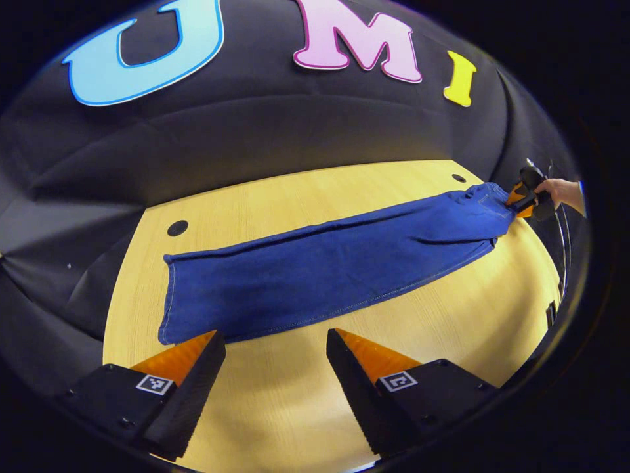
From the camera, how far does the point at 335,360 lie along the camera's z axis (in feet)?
0.400

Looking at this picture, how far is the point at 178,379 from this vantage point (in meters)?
0.063

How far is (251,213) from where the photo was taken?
0.432 m

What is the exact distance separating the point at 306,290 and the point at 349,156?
0.424 m

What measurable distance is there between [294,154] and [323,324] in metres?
0.420

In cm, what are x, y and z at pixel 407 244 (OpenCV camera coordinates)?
(17.4, 1.6, 36.6)

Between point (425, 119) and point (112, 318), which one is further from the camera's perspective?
point (425, 119)

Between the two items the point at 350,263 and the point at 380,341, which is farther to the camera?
the point at 350,263

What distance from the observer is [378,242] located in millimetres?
370

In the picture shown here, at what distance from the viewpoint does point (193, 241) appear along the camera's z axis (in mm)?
372

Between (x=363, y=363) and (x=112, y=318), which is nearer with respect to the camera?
(x=363, y=363)

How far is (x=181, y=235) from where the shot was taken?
1.259 feet

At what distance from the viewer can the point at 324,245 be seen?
1.187 ft

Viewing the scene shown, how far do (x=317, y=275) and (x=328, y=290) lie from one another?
0.033m

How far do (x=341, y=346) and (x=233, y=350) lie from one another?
7.11 inches

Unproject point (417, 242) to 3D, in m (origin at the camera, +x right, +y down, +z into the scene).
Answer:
(0.197, 0.012, 0.369)

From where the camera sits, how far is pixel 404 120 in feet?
1.487

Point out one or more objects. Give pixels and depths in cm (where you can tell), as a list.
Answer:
- table (274, 408)
- cuffs (176, 296): 27.3 cm
- jeans (327, 276): 31.7 cm
